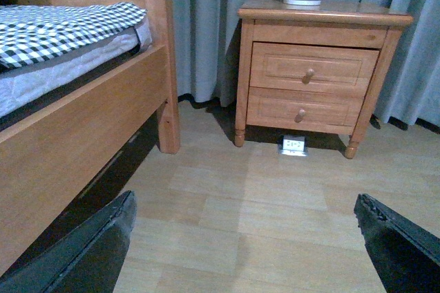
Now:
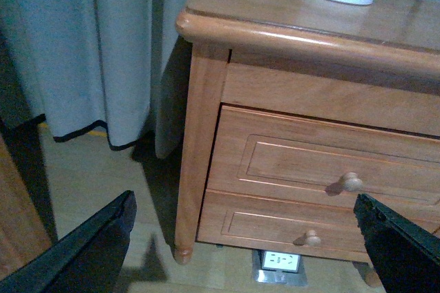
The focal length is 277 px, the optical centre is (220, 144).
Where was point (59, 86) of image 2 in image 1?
hidden
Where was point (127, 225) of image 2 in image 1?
on the gripper
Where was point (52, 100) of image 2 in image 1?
hidden
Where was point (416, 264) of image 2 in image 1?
on the gripper
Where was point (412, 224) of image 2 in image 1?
on the gripper
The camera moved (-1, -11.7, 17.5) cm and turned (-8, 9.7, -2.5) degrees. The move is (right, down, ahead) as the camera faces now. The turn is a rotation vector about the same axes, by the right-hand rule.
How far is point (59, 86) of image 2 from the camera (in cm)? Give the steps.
Same point in image 1: hidden, so can't triangulate
Estimated depth ~ 66.9 cm
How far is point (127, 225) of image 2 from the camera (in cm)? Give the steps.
Same point in image 1: it moves with the camera, so can't triangulate
Estimated depth ~ 9.3 cm
